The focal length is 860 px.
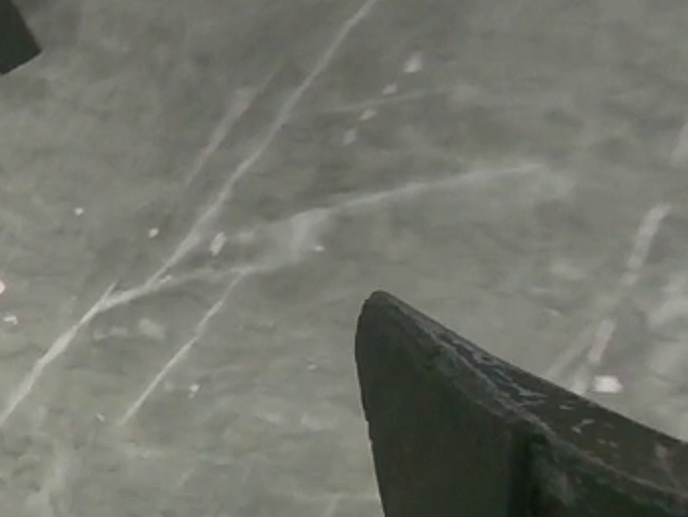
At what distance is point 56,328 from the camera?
24.5cm

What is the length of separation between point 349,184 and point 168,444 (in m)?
0.10

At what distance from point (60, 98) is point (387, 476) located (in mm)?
155

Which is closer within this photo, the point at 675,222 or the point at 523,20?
the point at 523,20

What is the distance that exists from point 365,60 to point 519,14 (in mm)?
54

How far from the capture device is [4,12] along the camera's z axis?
196 millimetres

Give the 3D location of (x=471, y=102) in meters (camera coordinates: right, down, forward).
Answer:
(0.039, -0.049, 0.285)

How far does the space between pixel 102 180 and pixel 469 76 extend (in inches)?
4.74

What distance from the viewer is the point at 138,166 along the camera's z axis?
247 mm

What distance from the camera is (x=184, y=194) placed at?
0.25 metres

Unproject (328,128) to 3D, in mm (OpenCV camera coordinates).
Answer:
(-6, -40, 268)

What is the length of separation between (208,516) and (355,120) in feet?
0.43

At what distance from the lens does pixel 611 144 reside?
0.31m

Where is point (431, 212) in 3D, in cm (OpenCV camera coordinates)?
(2.6, -1.5, 28.5)

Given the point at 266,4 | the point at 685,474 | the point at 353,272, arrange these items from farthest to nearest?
the point at 353,272
the point at 266,4
the point at 685,474

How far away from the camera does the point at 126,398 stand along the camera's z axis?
256 millimetres

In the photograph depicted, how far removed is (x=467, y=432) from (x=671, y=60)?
0.24 meters

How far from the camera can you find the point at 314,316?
0.28 meters

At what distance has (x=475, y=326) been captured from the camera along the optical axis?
297 millimetres

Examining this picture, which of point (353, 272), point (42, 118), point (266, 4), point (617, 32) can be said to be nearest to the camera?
point (42, 118)

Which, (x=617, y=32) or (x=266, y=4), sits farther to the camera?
(x=617, y=32)

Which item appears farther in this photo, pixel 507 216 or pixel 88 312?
pixel 507 216

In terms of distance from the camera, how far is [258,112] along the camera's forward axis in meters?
0.26
